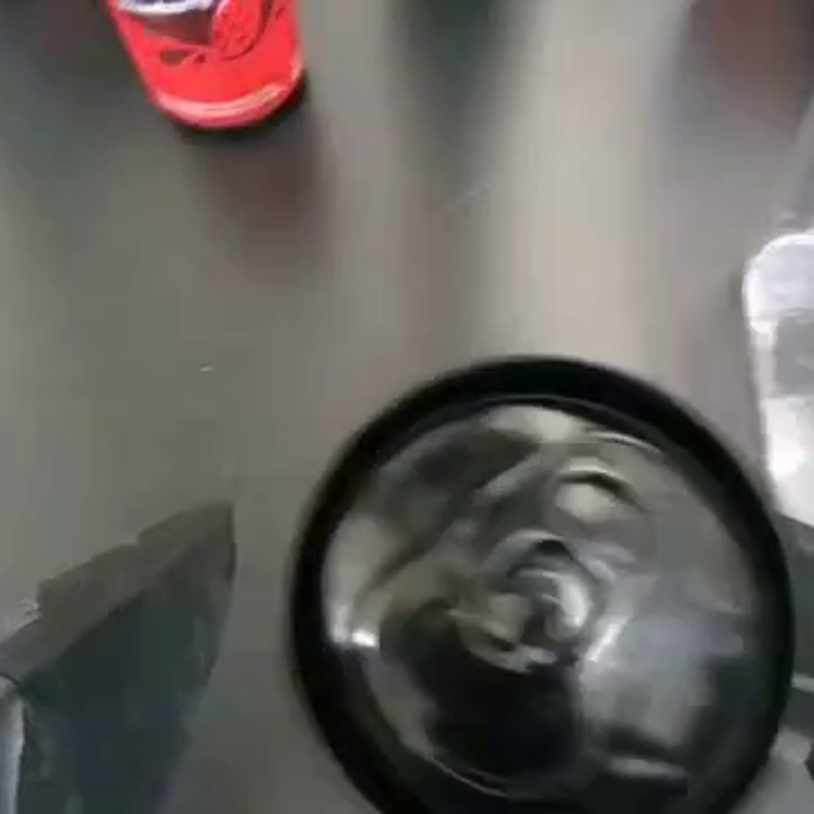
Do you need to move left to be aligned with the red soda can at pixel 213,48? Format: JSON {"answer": true}
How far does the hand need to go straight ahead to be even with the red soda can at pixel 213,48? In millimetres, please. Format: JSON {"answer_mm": 195}
